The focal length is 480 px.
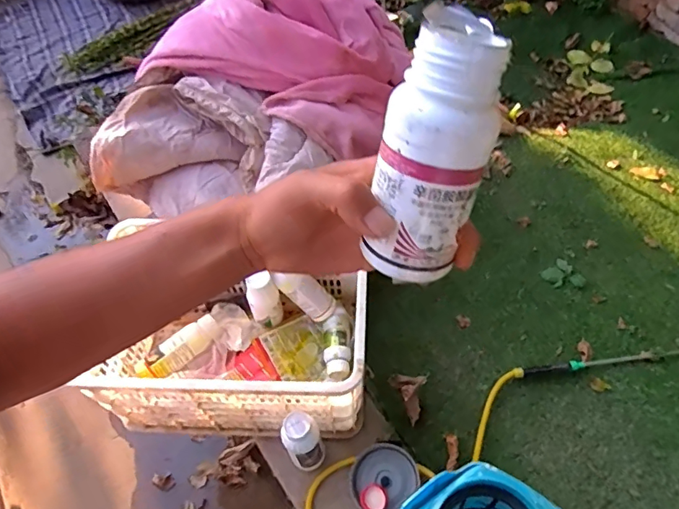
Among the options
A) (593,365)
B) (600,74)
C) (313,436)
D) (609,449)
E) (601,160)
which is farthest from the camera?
(600,74)

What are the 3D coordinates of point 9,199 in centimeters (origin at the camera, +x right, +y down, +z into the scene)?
(-144.9, -24.4, 217.3)

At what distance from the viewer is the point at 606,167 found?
1568mm

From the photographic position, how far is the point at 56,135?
2.213m

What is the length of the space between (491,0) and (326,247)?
234.5 cm

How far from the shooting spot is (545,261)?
4.320 feet

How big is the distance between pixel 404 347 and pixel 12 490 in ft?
4.034

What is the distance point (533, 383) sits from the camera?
1.112 meters

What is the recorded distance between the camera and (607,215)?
1417mm

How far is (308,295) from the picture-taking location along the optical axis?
1073 mm

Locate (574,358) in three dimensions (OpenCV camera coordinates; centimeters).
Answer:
(56.5, 25.1, 113.7)

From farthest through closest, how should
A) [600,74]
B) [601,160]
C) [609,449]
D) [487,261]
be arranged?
[600,74], [601,160], [487,261], [609,449]

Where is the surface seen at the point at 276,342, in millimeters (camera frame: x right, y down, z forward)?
(-145, 205, 1122)

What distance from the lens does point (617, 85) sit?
1.930 m

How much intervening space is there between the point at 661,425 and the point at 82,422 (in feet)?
5.153

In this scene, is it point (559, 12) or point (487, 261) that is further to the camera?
point (559, 12)

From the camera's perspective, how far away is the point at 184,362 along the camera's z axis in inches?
42.71

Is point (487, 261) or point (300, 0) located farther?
point (487, 261)

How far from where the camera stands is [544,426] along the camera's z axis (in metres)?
1.057

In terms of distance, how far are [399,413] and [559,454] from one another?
1.160ft

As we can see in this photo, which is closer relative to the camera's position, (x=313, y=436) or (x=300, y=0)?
(x=313, y=436)

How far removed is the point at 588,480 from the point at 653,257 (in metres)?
0.679

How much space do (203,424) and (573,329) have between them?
0.898m
